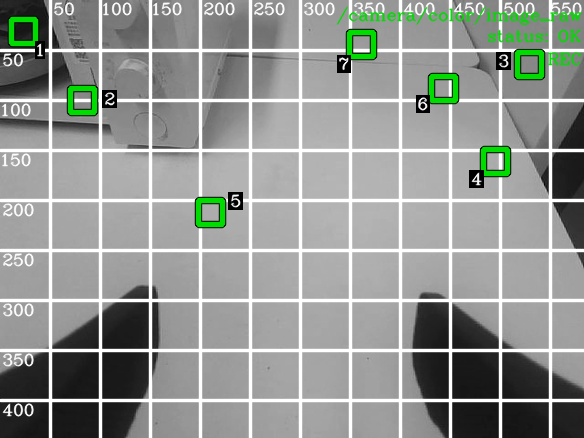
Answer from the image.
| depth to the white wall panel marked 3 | 57cm. |
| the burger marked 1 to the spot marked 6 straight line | 55cm. |
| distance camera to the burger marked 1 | 56cm. |
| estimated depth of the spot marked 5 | 48cm. |
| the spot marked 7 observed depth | 73cm. |
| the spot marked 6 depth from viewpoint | 65cm. |
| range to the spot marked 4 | 54cm. |
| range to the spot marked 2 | 49cm. |
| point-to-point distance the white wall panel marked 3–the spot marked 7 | 26cm. |
